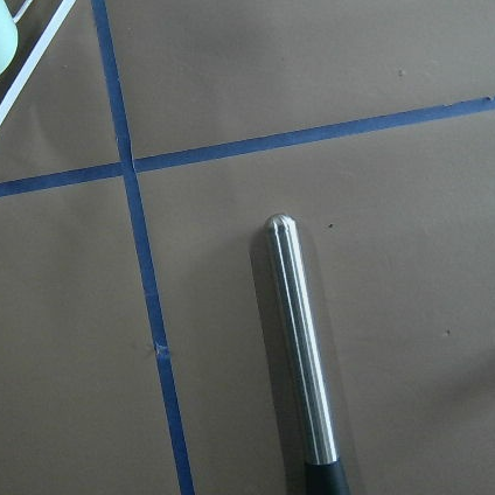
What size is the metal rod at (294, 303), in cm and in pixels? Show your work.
Actual size ~ 17.4 cm
Edges: (279, 214), (323, 463)
Apparent size = sqrt((323 - 279)**2 + (463 - 214)**2) = 253 px
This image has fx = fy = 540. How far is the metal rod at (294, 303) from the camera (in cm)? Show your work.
Depth = focal length * actual size / apparent size = 540 * 17.4 / 253 = 37.1 cm
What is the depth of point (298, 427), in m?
0.390
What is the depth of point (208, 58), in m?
0.388
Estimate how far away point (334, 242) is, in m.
0.390
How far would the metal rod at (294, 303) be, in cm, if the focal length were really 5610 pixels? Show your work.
Depth = focal length * actual size / apparent size = 5610 * 17.4 / 253 = 385.8 cm
